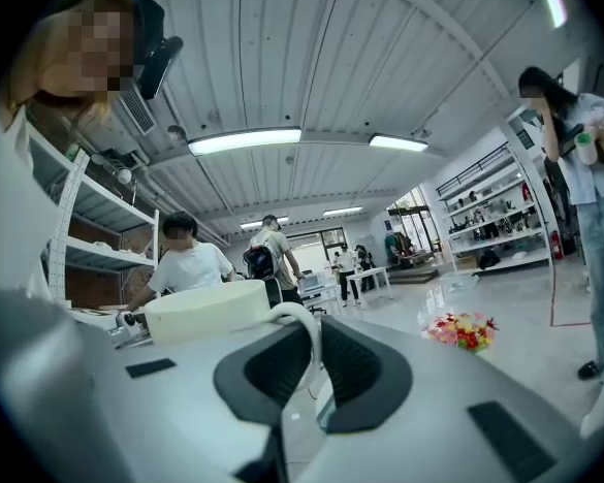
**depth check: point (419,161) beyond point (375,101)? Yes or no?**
yes

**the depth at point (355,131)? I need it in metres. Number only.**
2.00

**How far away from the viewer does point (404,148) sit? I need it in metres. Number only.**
1.94

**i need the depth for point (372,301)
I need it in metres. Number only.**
3.52

